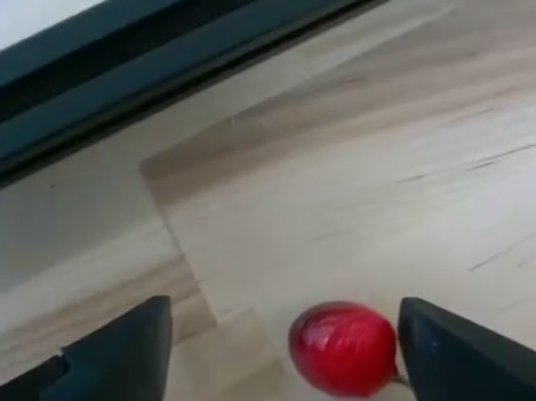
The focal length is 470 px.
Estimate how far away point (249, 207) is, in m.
0.117
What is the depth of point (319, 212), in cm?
11.7
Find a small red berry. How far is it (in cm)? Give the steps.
Pixel: (342, 349)
Opposite edges: (289, 349), (396, 349)
Span in pixels = 396 - 289 = 107 px
Real span: about 2.3 cm
Depth = focal length * real span / span in pixels = 470 * 2.3 / 107 = 10.1 cm
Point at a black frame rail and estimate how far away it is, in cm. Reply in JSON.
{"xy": [68, 102], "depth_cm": 9.6}
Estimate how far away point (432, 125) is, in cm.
11.8
